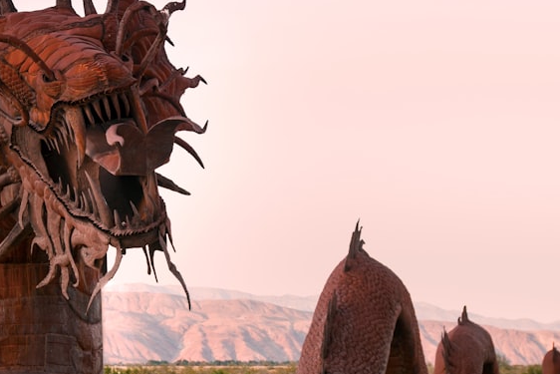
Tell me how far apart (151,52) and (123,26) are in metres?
0.31

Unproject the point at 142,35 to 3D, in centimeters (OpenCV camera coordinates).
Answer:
(-90, -100, 599)

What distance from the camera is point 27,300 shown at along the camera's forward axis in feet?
21.9

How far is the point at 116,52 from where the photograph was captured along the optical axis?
554cm

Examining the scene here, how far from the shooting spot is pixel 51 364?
669cm

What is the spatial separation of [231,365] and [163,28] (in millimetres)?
63318

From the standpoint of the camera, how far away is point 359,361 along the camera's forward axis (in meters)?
12.0

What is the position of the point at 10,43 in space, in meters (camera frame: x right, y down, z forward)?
(-1.62, -0.87, 5.42)

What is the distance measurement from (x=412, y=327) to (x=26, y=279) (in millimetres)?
7179

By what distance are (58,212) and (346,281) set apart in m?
7.38

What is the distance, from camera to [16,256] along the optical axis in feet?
21.9

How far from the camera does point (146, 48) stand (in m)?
6.04

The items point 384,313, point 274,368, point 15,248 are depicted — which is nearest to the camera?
point 15,248

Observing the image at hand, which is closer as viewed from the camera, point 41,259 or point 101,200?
point 101,200

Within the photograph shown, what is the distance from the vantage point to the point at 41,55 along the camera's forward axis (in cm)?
563

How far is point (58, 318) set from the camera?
6756 millimetres

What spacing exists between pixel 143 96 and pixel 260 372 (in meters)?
42.9

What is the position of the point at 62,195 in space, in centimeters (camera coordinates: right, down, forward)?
(-131, 5, 547)

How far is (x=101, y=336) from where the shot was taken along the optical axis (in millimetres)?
7262

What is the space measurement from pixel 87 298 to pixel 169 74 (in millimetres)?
2100

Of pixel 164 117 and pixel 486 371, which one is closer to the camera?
pixel 164 117

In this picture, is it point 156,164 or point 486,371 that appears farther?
point 486,371

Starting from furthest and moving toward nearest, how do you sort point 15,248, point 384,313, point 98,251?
point 384,313 → point 15,248 → point 98,251
